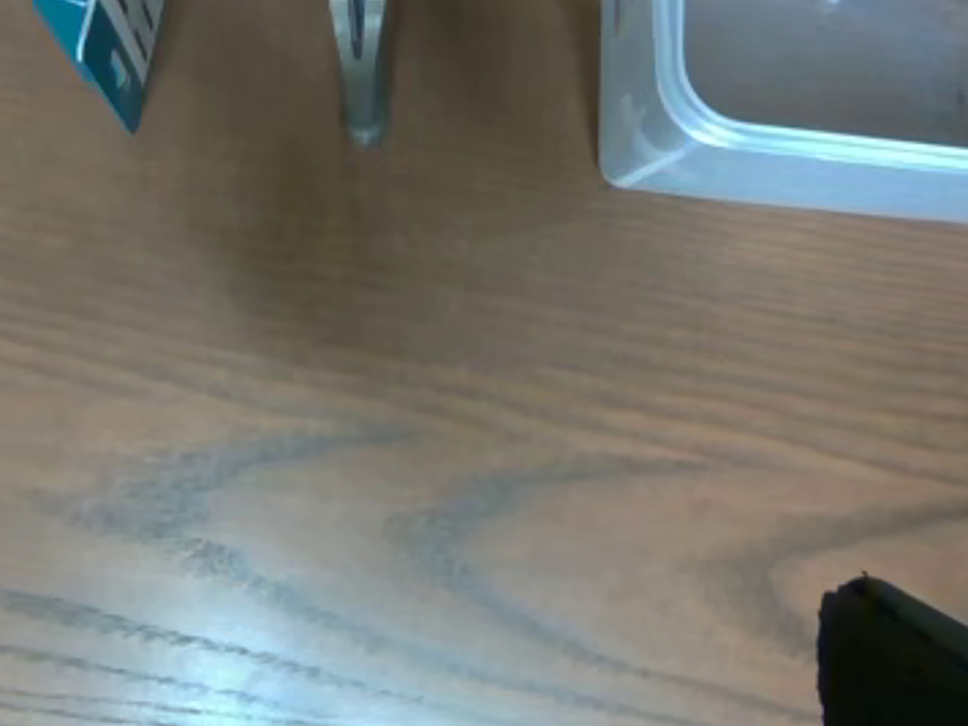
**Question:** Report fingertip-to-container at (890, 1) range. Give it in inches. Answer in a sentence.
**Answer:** That's about 13.2 inches.

